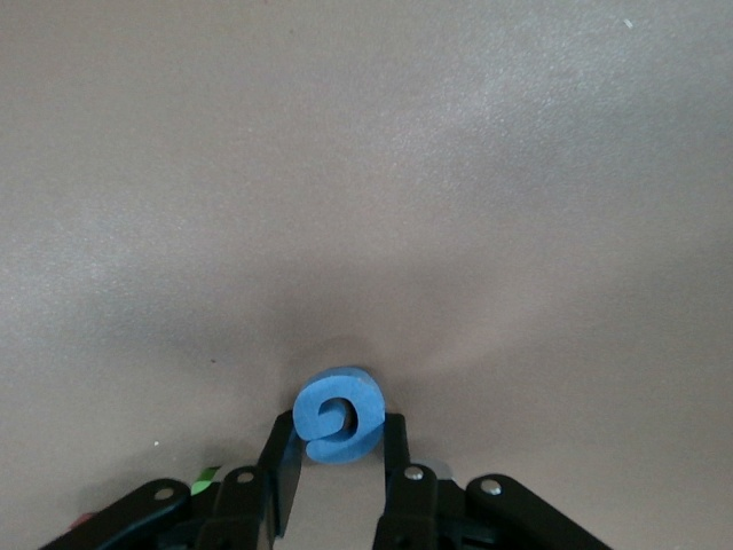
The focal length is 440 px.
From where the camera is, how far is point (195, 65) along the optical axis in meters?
0.14

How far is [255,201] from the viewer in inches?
5.75

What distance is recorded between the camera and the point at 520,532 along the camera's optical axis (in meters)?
0.09

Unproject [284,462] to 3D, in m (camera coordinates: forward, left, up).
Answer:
(0.131, 0.025, -0.055)

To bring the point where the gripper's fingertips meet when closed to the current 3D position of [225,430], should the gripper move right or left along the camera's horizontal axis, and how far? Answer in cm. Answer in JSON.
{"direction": "left", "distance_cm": 4.1}

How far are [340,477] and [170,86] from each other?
0.477ft

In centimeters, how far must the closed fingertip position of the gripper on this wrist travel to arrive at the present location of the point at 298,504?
2.8

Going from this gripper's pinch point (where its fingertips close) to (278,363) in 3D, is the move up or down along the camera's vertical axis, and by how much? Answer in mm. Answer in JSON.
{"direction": "up", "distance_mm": 30}

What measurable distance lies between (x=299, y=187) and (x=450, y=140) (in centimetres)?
5.1

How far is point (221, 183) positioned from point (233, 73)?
3.5 cm

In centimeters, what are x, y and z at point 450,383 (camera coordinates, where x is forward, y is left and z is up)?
(15.4, -2.8, -3.7)

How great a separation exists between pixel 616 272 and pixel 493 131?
6.3cm

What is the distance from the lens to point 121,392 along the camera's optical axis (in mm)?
157

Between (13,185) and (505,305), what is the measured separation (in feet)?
0.56

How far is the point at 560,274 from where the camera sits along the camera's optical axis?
14.8cm

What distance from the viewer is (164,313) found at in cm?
15.2

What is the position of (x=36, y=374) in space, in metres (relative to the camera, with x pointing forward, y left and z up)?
(0.156, 0.119, -0.035)

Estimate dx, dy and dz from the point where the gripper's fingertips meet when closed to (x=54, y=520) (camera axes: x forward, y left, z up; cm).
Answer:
(0.1, 10.7, -3.2)

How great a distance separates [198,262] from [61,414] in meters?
0.08

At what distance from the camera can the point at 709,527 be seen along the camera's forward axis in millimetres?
161

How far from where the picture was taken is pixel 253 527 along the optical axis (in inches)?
3.52

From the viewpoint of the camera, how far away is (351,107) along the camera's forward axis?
5.56 inches
